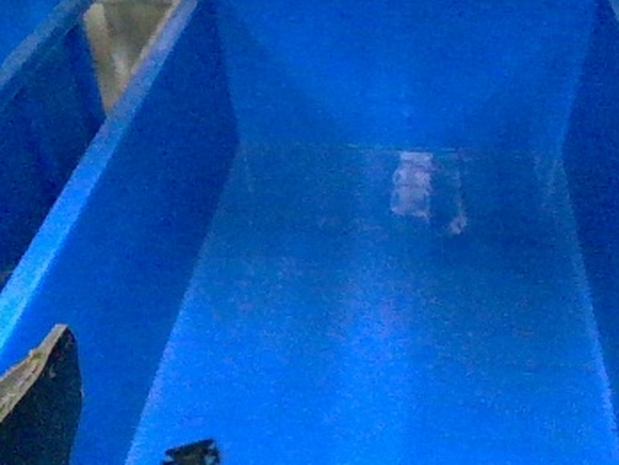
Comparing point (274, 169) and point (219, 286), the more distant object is point (274, 169).
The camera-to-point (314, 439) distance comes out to 0.473 m.
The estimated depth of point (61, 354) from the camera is 0.096 m.
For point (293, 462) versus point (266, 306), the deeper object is point (266, 306).
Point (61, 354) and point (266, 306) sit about 0.473 m from each other.
